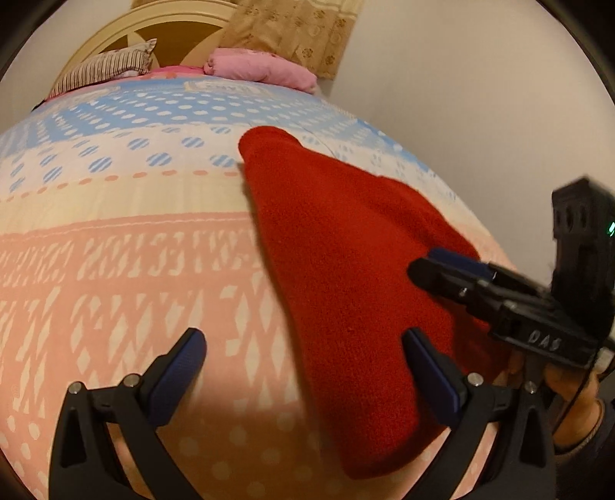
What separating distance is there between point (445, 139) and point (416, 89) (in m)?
0.500

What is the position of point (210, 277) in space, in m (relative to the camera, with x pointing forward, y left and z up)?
(0.142, 0.058, -0.009)

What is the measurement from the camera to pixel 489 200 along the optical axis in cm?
106.4

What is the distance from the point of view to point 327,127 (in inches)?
19.17

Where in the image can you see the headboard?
(127, 30)

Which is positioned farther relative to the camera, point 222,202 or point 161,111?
point 161,111

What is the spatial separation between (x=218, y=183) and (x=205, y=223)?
63 mm

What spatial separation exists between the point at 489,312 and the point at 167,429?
16.7 centimetres

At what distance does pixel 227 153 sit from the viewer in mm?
257

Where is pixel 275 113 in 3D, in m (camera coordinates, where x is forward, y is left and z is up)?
(0.460, 0.060, 0.343)

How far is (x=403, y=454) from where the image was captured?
0.232 feet

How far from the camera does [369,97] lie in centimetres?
163.2

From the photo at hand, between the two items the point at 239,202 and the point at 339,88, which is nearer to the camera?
the point at 239,202

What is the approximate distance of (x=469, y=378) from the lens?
0.065m

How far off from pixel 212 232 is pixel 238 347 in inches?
3.58

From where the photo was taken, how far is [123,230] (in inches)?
5.46

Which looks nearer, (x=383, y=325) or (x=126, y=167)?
(x=383, y=325)

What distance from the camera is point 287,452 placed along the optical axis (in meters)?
0.088
